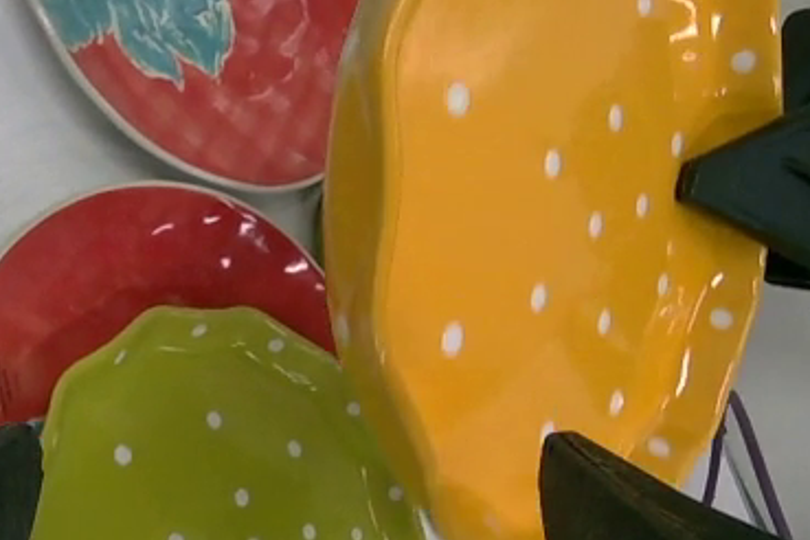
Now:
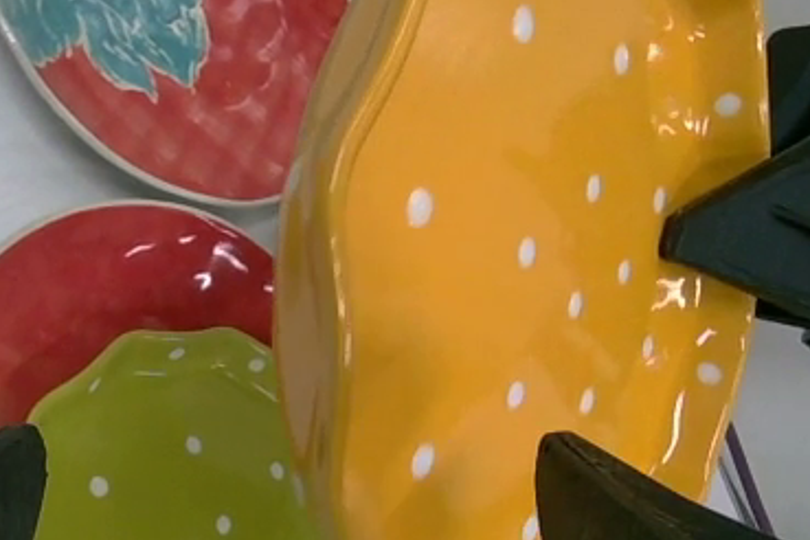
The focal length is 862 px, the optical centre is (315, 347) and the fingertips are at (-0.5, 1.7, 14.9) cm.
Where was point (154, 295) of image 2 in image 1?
[178, 273]
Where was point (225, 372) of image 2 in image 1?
[245, 350]
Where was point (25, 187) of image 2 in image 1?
[57, 166]
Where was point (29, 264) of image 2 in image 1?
[59, 240]
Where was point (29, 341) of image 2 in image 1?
[59, 313]
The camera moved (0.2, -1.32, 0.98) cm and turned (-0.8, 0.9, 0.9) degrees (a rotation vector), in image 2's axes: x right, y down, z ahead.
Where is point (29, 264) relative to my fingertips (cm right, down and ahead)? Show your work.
Same point in image 1: (59, 240)
Lens distortion: small
With the camera's turn undone = (59, 240) rotated by (0.8, -0.9, -0.9) degrees = (42, 231)
Disparity in y = 231 - 264 = -33 px
Pixels from centre = 231 - 347 = -116 px
Depth = (focal length × move down - pixels from centre × move ahead) / disparity = (862 × (-1.32) - (-116) × 0.98) / (-33) = (-1137.84 - (-113.68)) / (-33) = -1024.16 / (-33) = 31.0 cm
Right of the camera = (x - centre x) × depth / focal length = (29 - 315) × 31.0 / 862 = -10.3 cm
Down from the camera = (y - centre y) × depth / focal length = (264 - 347) × 31.0 / 862 = -3.0 cm
Offset = (right, down, depth) - fingertips = (-10.3, -3.0, 31.0) - (-0.5, 1.7, 14.9) = (-9.8, -4.7, 16.1) cm
Is that point where the fingertips would close? no
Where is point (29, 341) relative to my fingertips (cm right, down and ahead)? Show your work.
Same point in image 1: (59, 313)
Lens distortion: small
With the camera's turn undone = (59, 313) rotated by (0.8, -0.9, -0.9) degrees = (43, 305)
Disparity in y = 305 - 341 = -36 px
Pixels from centre = 305 - 347 = -42 px
Depth = (focal length × move down - pixels from centre × move ahead) / disparity = (862 × (-1.32) - (-42) × 0.98) / (-36) = (-1137.84 - (-41.16)) / (-36) = -1096.68 / (-36) = 30.5 cm
Right of the camera = (x - centre x) × depth / focal length = (29 - 315) × 30.5 / 862 = -10.1 cm
Down from the camera = (y - centre y) × depth / focal length = (341 - 347) × 30.5 / 862 = -0.2 cm
Offset = (right, down, depth) - fingertips = (-10.1, -0.2, 30.5) - (-0.5, 1.7, 14.9) = (-9.6, -1.9, 15.6) cm
Is that point where the fingertips would close? no
